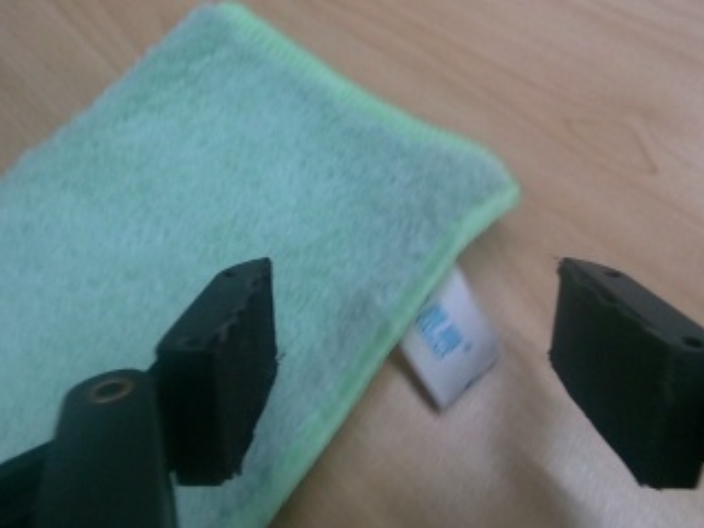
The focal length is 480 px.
### Estimate the distance between the camera and the white label near (x=452, y=339). In mm, please.
116 mm

### the towel near (x=181, y=199) further than 300 mm from cam
(Y/N)
N

### i need the depth for point (x=75, y=289)
In mm, please.
133 mm

### Which is further into the scene, point (x=456, y=445) or point (x=691, y=454)?
point (x=456, y=445)

### What depth would a depth sensor at the camera report for point (x=636, y=324) (mm)?
70 mm

### Along the viewing direction, how far away is point (x=557, y=496) (mm)?
107 mm

### Tell me how far into the scene point (x=42, y=427) sits, measured from the camera. In mm, please.
117 mm

### Depth of point (x=419, y=449) from the viewer (mm)?
114 mm

